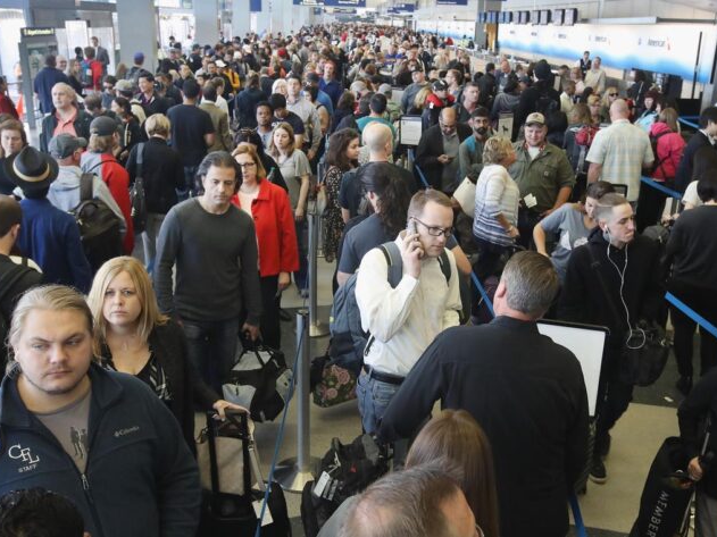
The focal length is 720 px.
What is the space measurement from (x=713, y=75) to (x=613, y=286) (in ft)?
53.7

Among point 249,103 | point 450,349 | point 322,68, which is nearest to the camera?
point 450,349

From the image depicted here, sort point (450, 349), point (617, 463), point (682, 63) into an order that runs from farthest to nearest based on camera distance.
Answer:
point (682, 63)
point (617, 463)
point (450, 349)

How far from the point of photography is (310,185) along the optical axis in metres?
6.64

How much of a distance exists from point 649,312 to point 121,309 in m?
2.84

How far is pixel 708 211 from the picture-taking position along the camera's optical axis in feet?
16.0

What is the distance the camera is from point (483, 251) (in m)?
5.72

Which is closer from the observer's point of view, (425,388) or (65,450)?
(65,450)

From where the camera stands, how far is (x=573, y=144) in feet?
29.3

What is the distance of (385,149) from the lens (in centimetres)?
525

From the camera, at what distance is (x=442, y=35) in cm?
4370

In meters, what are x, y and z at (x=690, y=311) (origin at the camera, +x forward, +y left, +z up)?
(4.96, -2.33, -0.30)

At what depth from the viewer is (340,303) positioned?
3.51 metres

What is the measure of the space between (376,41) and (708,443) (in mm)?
27584

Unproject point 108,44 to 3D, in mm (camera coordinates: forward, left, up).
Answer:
(22056, 7536, 6761)

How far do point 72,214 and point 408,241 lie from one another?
2.75 metres

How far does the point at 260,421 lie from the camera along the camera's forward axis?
436 cm

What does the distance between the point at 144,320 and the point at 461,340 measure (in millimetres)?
1285

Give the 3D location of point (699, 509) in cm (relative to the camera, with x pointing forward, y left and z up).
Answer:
(321, -155, -109)

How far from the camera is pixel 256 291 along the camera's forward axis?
14.2 feet

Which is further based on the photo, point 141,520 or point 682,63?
point 682,63

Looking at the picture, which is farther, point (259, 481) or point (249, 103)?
point (249, 103)

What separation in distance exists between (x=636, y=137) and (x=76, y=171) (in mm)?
5108
